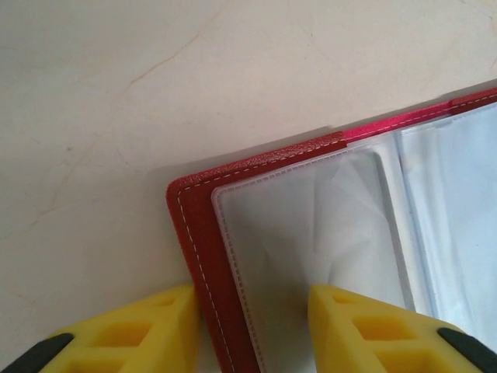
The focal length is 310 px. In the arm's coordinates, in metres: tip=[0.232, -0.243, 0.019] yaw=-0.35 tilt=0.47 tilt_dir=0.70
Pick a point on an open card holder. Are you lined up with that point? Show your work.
Open card holder: pixel (198, 249)
Going straight down, the gripper lands at: (253, 299)
Gap right in the image ~ -0.017 m
Gap up in the image ~ 0.017 m
Image right, in the arm's axes = (cos(yaw), sin(yaw)) = (cos(-0.35), sin(-0.35)) = (0.939, -0.343)
Image up, in the arm's axes = (-sin(yaw), cos(yaw)) = (0.343, 0.939)
Move = gap right * image right + gap up * image up = -0.017 * (0.939, -0.343) + 0.017 * (0.343, 0.939) = (-0.010, 0.022) m
Target = tip + move = (0.232, -0.243) + (-0.010, 0.022) = (0.222, -0.221) m
Length of the move = sqrt((-0.010)**2 + 0.022**2) = 0.024 m
Lined up (within 0.02 m)? 0.024 >= 0.02, so no
